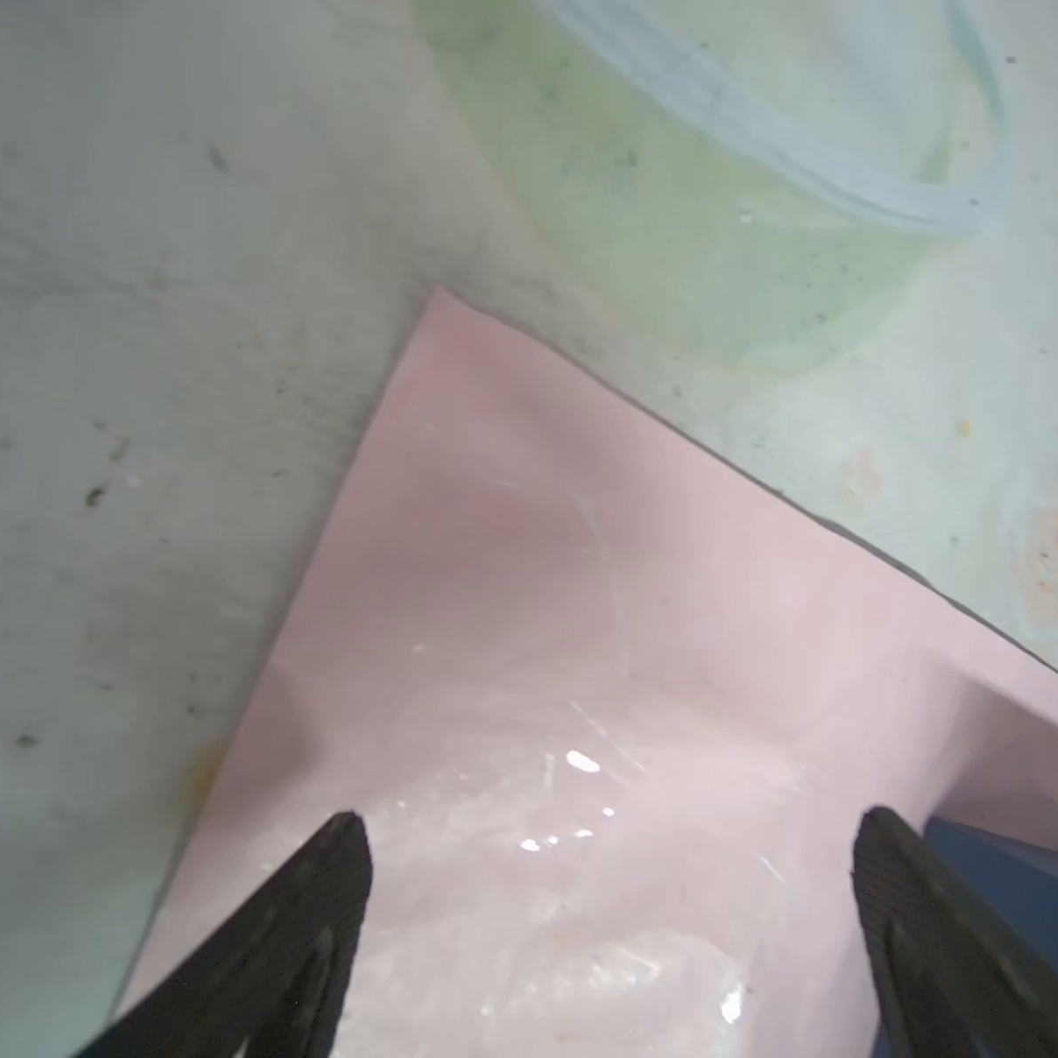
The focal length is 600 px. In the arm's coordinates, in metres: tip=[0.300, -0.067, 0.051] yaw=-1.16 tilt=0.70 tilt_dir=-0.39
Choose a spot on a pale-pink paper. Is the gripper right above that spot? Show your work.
Pale-pink paper: at (611, 685)
Spot straight below the gripper: (510, 759)
Offset right in the image ≈ 0.026 m
Offset up in the image ≈ 0.012 m
Image right, in the arm's axes = (cos(yaw), sin(yaw)) = (cos(-1.16), sin(-1.16)) = (0.399, -0.917)
Image up, in the arm's axes = (-sin(yaw), cos(yaw)) = (0.917, 0.399)
Move = offset right * image right + offset up * image up = 0.026 * (0.399, -0.917) + 0.012 * (0.917, 0.399) = (0.021, -0.019) m
Target = tip + move = (0.300, -0.067) + (0.021, -0.019) = (0.321, -0.086) m
Length of the move = sqrt(0.021^2 + (-0.019)^2) = 0.028 m
Lined up (within 0.02 m)? 0.028 >= 0.02, so no
